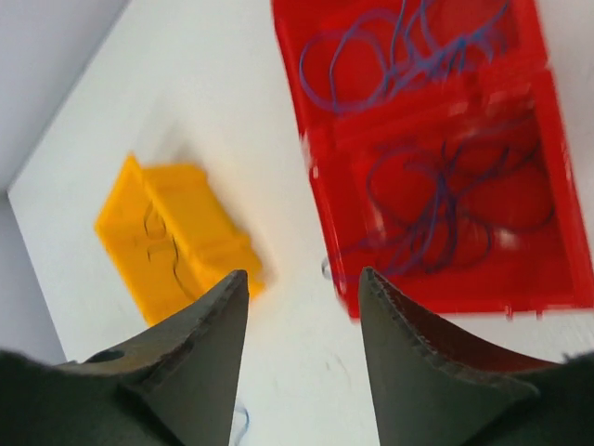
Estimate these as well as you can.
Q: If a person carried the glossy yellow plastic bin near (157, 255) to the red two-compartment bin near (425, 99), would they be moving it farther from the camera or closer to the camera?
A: Closer.
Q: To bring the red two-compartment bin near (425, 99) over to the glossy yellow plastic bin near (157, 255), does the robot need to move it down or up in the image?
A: Down.
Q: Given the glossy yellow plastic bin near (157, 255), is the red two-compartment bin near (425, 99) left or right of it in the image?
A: Right.
